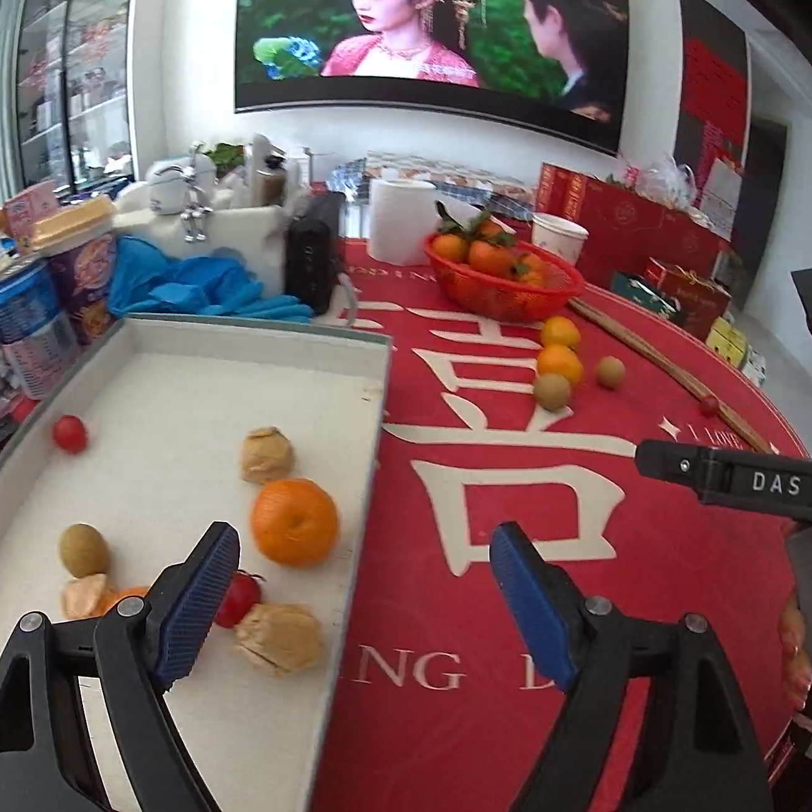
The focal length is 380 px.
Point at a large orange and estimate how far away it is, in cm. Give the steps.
Location: (296, 521)
Edges: (249, 523), (340, 523)
Size in the image = 340 - 249 = 91 px
True size ≈ 3.7 cm
Depth = focal length · true size / size in the image = 380 · 3.7 / 91 = 15.5 cm
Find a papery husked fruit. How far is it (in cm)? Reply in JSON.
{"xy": [280, 638], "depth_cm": 11.3}
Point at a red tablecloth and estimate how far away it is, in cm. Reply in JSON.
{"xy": [654, 563], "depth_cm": 15.8}
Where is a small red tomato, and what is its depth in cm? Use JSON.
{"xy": [241, 592], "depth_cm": 12.9}
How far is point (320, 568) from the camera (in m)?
0.159
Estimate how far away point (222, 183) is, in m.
0.245
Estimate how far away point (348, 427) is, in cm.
22.1
